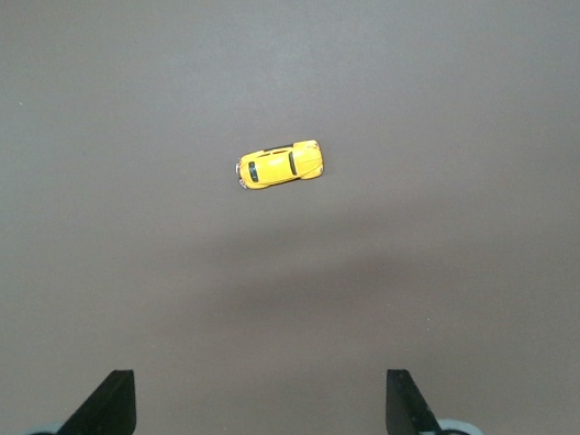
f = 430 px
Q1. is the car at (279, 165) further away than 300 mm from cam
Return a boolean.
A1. True

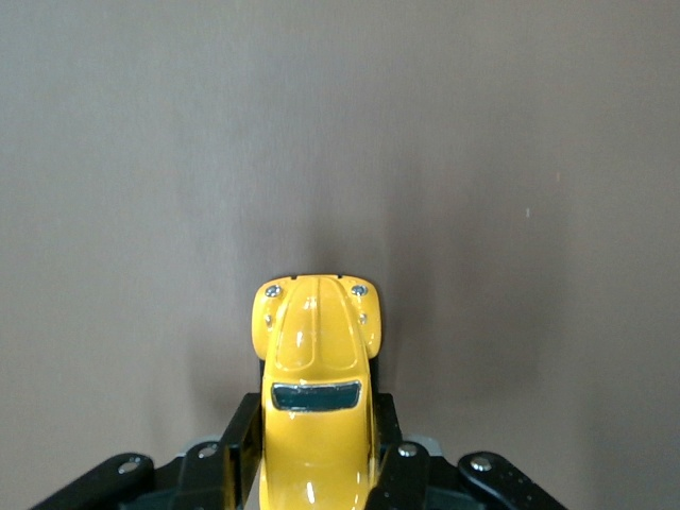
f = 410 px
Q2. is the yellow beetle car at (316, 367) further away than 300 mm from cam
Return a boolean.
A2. False

